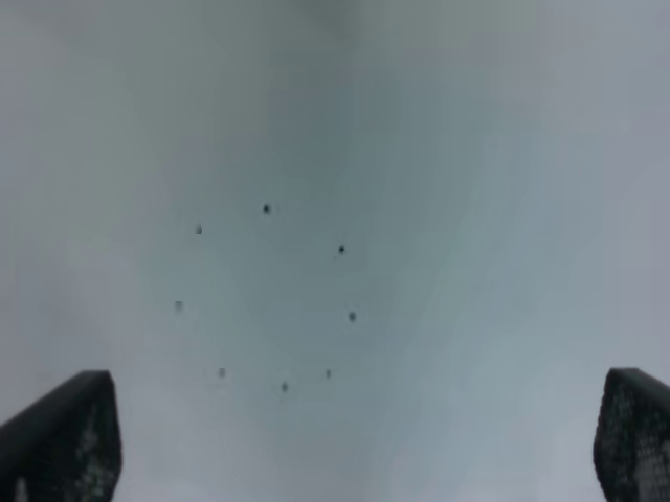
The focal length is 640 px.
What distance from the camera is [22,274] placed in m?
0.275

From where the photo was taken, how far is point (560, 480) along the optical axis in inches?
11.36

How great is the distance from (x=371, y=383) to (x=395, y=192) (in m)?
0.085

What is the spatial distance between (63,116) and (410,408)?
0.191 metres

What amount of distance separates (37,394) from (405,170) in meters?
0.190

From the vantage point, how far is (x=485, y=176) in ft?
0.854

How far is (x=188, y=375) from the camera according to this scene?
11.13 inches

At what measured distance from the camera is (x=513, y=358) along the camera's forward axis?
0.277 m

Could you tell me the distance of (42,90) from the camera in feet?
0.844

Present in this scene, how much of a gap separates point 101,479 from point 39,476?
0.077ft

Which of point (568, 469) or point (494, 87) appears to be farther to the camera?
point (568, 469)

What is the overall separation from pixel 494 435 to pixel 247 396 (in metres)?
0.111

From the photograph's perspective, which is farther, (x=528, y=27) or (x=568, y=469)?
(x=568, y=469)

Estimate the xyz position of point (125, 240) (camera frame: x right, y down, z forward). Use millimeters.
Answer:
(-89, -5, 270)

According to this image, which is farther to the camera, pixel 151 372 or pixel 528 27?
pixel 151 372

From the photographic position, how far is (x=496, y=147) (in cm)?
25.8

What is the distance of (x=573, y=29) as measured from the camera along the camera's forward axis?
247 millimetres

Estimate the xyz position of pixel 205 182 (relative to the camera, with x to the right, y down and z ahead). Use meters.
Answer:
(-0.054, -0.029, 0.264)

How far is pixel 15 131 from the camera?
0.856 feet

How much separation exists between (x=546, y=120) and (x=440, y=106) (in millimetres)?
43

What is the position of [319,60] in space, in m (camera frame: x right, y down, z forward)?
(-0.007, -0.076, 0.252)
